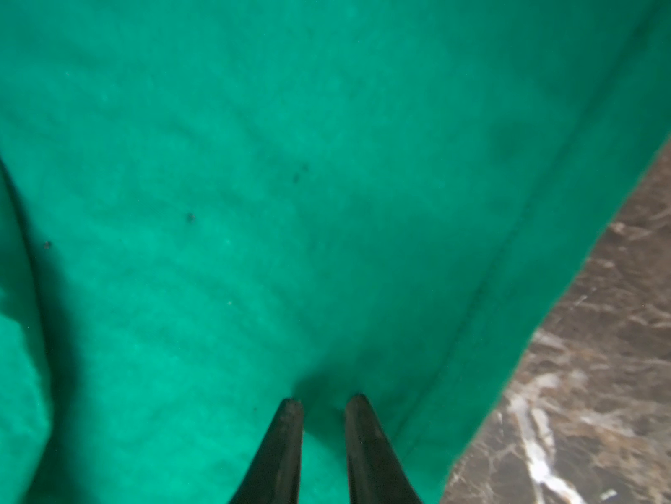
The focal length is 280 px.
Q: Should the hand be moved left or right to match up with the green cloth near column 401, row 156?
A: Right
